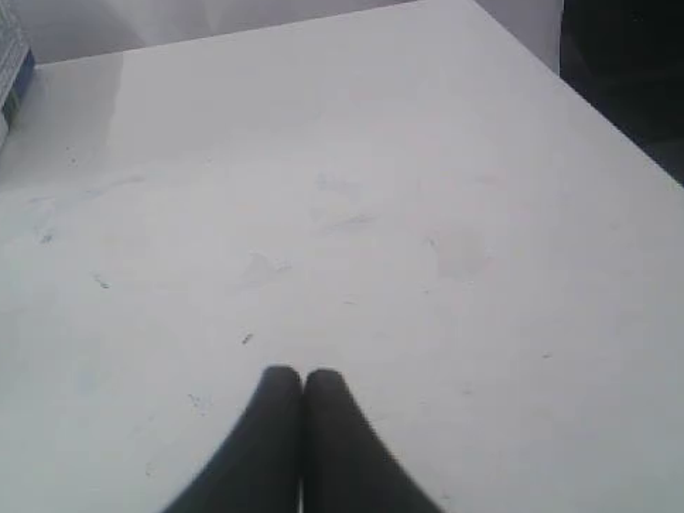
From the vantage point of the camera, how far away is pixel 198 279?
1.292ft

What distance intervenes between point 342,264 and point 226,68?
0.322 metres

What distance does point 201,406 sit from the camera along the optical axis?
1.050 ft

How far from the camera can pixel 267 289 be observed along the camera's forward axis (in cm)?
37.9

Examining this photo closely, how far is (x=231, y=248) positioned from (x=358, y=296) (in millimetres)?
92

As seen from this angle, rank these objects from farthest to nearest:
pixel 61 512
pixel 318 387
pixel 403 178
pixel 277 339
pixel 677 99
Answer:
pixel 677 99
pixel 403 178
pixel 277 339
pixel 61 512
pixel 318 387

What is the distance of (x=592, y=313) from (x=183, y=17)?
0.547 meters

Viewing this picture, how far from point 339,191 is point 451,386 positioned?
0.570 ft

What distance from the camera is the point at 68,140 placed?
0.555m

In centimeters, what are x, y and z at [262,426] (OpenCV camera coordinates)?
(-1.1, 2.3, 9.4)

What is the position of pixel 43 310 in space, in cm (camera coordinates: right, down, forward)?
(-16.9, 3.0, 38.8)

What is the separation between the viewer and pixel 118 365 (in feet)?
1.136

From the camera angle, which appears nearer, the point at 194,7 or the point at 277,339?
the point at 277,339

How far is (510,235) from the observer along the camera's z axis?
0.392 metres

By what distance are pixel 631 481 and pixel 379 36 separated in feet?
1.580

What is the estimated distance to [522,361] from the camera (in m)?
0.320

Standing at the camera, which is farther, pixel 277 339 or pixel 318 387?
pixel 277 339

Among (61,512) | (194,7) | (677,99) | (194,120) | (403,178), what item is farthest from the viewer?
(677,99)

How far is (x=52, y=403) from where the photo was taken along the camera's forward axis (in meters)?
0.332

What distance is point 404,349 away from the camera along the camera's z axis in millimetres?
333

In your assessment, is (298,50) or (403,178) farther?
(298,50)

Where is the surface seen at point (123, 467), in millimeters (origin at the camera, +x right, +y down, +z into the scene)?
(-93, 90, 298)

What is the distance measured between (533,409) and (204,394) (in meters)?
0.146
